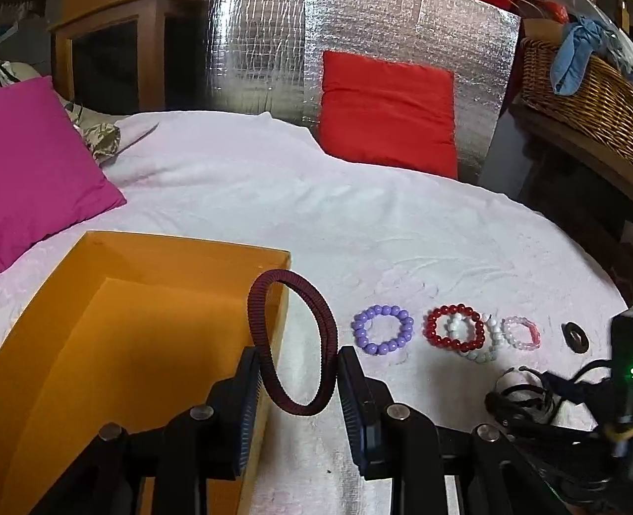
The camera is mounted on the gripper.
- i need the depth for the crinkled silver foil panel near (361,31)
Give it in centimeters.
= 73.6
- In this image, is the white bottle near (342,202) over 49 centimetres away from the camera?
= white bottle not found
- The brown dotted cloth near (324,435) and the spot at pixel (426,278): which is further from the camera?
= brown dotted cloth not found
- Can you see the red square cushion?
= yes
